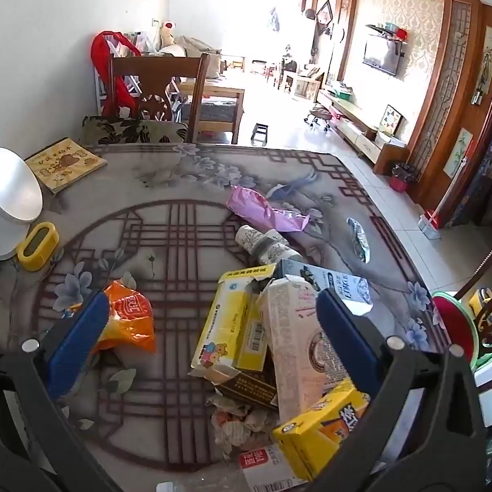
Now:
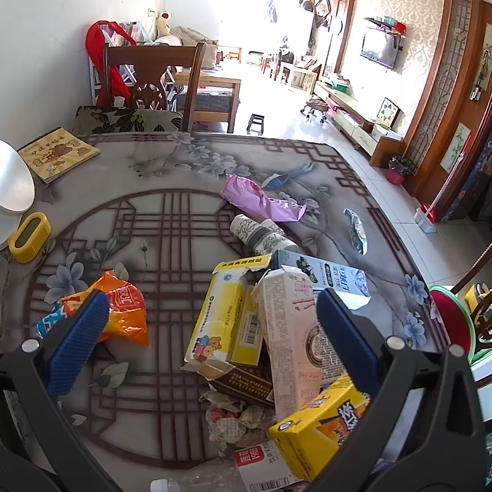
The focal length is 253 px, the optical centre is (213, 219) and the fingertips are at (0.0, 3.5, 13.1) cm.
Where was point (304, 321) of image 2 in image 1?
[307, 328]
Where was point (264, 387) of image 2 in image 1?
[268, 391]
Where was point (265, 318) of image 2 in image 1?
[269, 325]
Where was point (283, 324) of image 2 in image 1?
[287, 331]
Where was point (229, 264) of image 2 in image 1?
[234, 273]
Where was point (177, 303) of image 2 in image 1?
[184, 311]
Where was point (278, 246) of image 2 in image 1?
[282, 256]
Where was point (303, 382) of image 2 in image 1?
[307, 386]
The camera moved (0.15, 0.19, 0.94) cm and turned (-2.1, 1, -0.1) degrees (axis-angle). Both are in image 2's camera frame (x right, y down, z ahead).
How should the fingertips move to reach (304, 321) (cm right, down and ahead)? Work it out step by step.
Same point in image 1: (307, 328)
Lens distortion: too large to triangulate
Estimated depth ~ 19.6 cm
Right of the camera ~ 7.9 cm
Down from the camera ~ 8.9 cm
Offset = (right, down, depth) - fingertips = (7.9, 8.9, 19.6) - (0.0, 3.5, 13.1) = (7.9, 5.4, 6.5) cm
Is that point where the fingertips would close? no
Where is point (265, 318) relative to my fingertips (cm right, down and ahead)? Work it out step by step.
Same point in image 1: (269, 325)
Lens distortion: too large to triangulate
Estimated depth ~ 22.1 cm
Right of the camera ~ 4.9 cm
Down from the camera ~ 9.3 cm
Offset = (right, down, depth) - fingertips = (4.9, 9.3, 22.1) - (0.0, 3.5, 13.1) = (4.9, 5.8, 9.0) cm
Is that point where the fingertips would close? no
